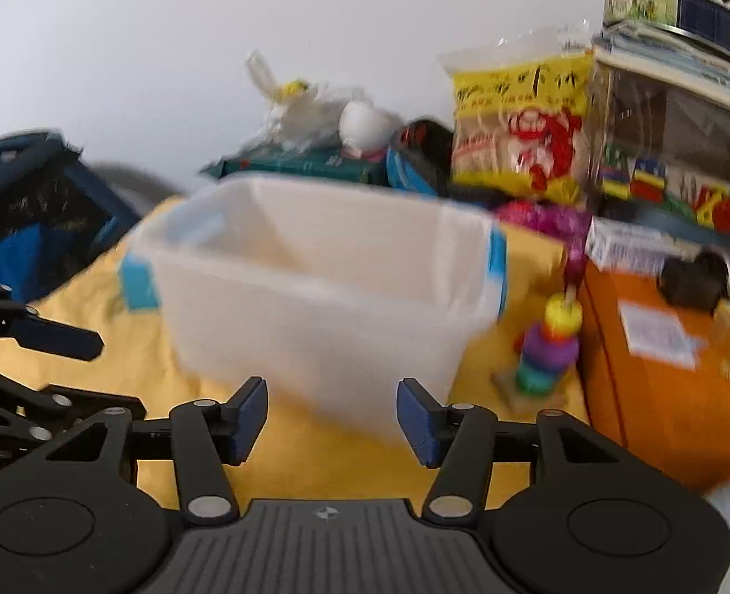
Which is the more faraway one, the spot at pixel (353,497) or the spot at pixel (384,560)? Answer in a sentence. Answer: I'd go with the spot at pixel (353,497).
distance the spot at pixel (502,95) and the spot at pixel (384,560)
Tell me briefly. Answer: Approximately 618 millimeters.
Compute the depth of the spot at pixel (247,579) in camera coordinates. Tell me briefly. Answer: Looks like 42 millimeters.
Estimate depth: the spot at pixel (407,81). Tell me briefly. Answer: About 650 millimeters.
Check: the spot at pixel (139,84) nearer than 1800 millimeters to camera? Answer: yes
how far away is the spot at pixel (502,95) from the camera in this shot
Answer in a sentence. Answer: It's roughly 530 millimeters from the lens.
What's the as-the-crow-flies distance from the spot at pixel (353,497) to the spot at pixel (139,84)? Tell me briefly. Answer: Roughly 961 millimeters in a straight line.
